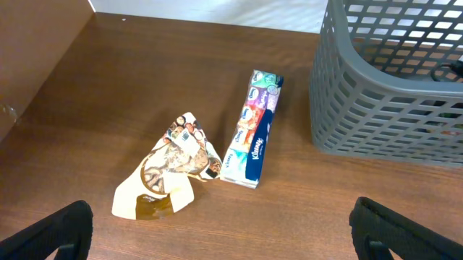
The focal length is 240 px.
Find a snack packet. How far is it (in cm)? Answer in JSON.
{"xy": [153, 194], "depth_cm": 42.3}
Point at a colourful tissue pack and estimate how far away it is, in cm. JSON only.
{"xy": [243, 159], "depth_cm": 44.0}
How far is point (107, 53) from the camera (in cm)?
65.5
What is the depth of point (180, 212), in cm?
44.9
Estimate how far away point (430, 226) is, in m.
0.44
